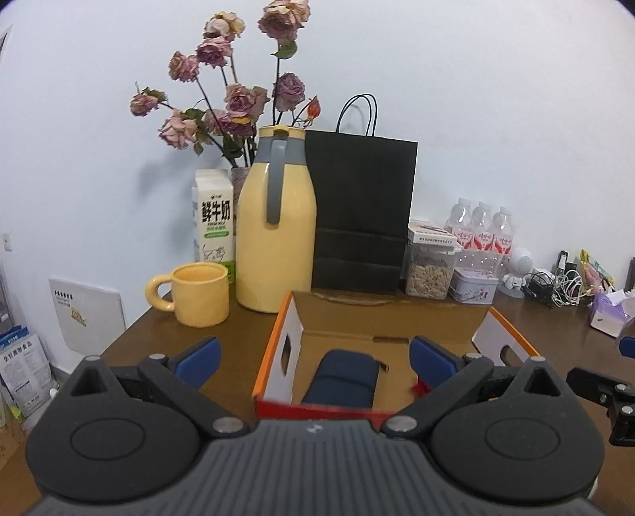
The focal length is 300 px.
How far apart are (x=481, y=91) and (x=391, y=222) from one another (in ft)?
1.48

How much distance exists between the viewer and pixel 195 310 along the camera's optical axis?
0.43 metres

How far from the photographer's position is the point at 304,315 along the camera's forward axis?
1.444 ft

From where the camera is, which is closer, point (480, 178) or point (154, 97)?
point (154, 97)

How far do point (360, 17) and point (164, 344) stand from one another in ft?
2.70

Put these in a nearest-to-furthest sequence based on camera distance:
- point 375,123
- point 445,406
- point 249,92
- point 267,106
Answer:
point 445,406 → point 249,92 → point 267,106 → point 375,123

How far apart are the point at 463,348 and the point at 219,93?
0.77 meters

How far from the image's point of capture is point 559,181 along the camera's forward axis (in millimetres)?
627

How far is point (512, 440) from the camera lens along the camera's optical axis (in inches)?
1.78

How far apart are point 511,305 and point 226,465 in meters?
0.77

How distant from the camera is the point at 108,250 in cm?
77.5

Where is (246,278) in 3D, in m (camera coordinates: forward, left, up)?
(0.496, 0.117, -0.022)

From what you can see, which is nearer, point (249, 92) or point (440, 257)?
point (249, 92)

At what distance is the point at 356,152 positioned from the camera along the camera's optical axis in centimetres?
56.2

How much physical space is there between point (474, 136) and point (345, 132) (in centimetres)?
33.2

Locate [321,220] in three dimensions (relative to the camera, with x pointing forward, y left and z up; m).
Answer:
(0.608, -0.013, 0.092)

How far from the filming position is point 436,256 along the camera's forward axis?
1.937 ft

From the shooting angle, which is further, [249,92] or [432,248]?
[432,248]

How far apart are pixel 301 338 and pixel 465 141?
608mm

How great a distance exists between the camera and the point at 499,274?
683mm

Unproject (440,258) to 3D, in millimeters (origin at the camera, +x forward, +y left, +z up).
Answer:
(592, -266, 14)

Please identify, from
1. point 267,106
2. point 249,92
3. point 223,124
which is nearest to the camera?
point 249,92

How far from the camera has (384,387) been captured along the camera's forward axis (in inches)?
13.35
